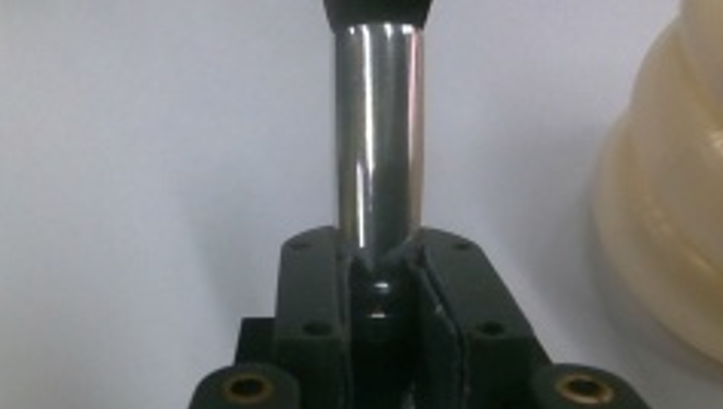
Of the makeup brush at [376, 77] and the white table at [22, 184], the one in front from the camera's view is the makeup brush.
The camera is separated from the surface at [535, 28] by 26.7 centimetres.
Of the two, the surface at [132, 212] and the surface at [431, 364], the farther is the surface at [132, 212].
